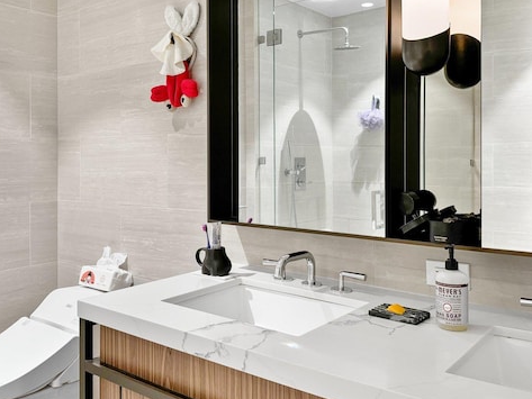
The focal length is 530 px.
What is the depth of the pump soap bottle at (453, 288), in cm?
112.1
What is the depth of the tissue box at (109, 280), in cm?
207.8
